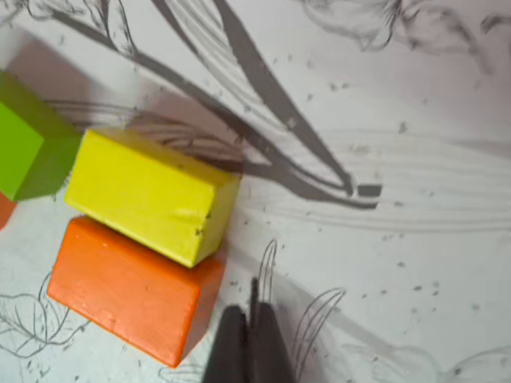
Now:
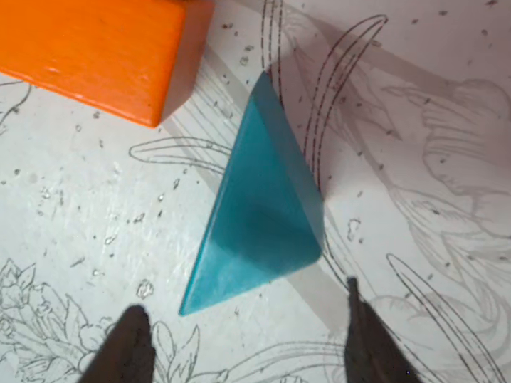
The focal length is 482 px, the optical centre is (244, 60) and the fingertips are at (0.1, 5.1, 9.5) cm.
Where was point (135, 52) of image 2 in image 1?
[166, 312]
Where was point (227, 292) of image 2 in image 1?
out of view
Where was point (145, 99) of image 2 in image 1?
[170, 346]
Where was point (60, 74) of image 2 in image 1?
[116, 321]
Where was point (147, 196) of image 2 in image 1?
out of view
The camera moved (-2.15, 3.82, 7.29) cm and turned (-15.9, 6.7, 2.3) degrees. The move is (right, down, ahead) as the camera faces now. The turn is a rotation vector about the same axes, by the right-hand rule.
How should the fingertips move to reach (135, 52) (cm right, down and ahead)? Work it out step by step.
Same point in image 1: (166, 312)
Lens distortion: small, but non-square pixels can throw off triangulation
Depth ≈ 11.8 cm
Right of the camera = (x − centre x) × depth ÷ focal length = (135 − 244) × 11.8 ÷ 482 = -2.7 cm
Down from the camera = (y − centre y) × depth ÷ focal length = (52 − 60) × 11.8 ÷ 482 = -0.2 cm
From the fingertips = (right, down, depth) − fingertips = (-2.7, -0.2, 11.8) − (0.1, 5.1, 9.5) = (-2.8, -5.3, 2.3) cm
Between the fingers? no
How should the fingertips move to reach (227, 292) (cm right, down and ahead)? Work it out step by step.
Same point in image 1: out of view, so can't triangulate
Depth ≈ 11.9 cm
Right of the camera ≈ -0.4 cm
Down from the camera ≈ 5.3 cm
From the fingertips = (right, down, depth) − fingertips = (-0.4, 5.3, 11.9) − (0.1, 5.1, 9.5) = (-0.5, 0.2, 2.4) cm
Between the fingers? no
